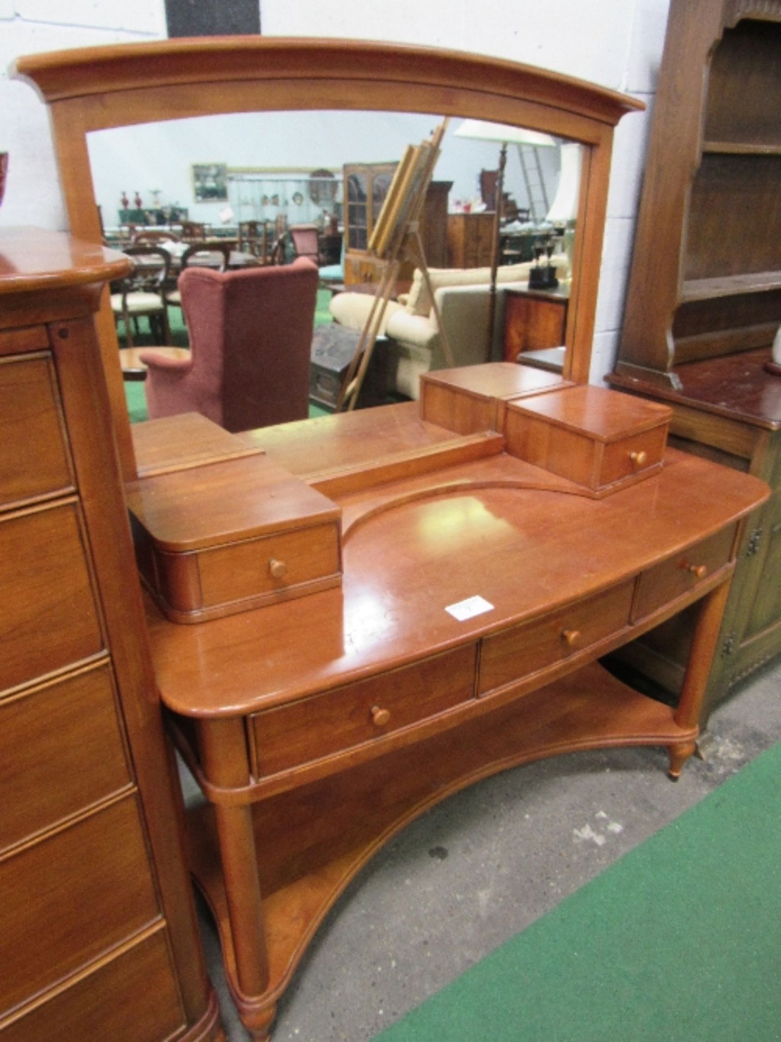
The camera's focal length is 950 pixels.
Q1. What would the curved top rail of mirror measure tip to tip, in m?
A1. 1.21 m

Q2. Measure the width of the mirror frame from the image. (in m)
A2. 1.17 m

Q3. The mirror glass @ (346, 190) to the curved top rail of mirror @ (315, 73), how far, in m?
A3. 0.26 m

